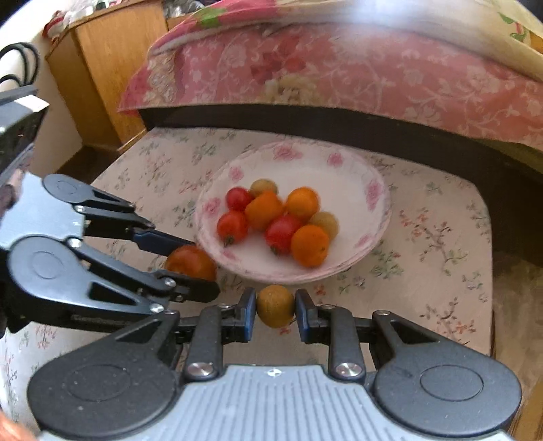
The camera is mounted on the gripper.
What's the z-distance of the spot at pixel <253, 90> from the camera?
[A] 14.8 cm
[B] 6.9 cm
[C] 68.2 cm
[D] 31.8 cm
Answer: [D] 31.8 cm
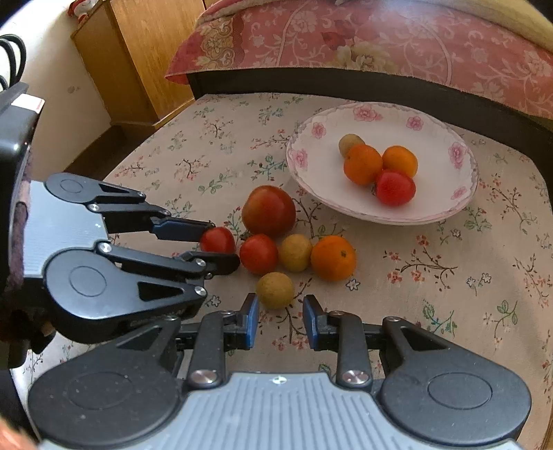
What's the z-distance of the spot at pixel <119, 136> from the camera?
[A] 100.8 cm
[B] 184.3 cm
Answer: [A] 100.8 cm
